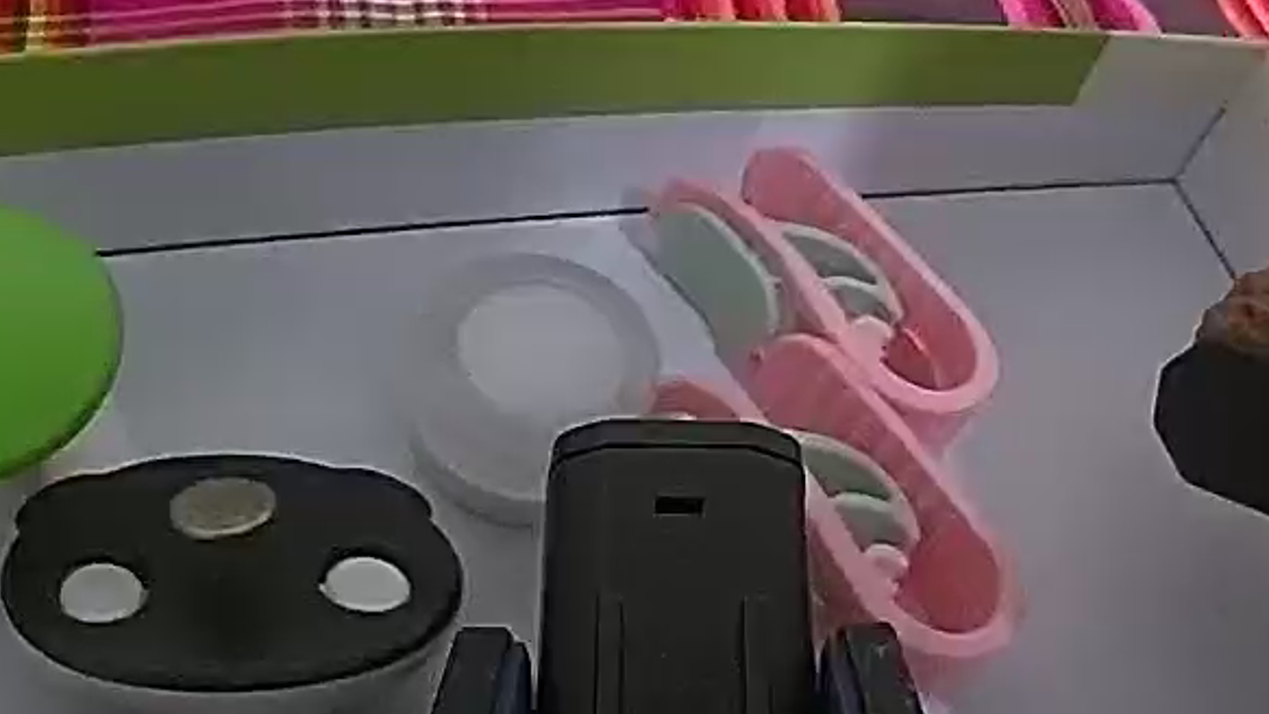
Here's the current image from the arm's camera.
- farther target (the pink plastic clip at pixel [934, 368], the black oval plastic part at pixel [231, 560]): The pink plastic clip.
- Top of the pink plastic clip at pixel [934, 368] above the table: 19 mm.
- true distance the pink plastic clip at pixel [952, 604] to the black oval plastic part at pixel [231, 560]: 79 mm.
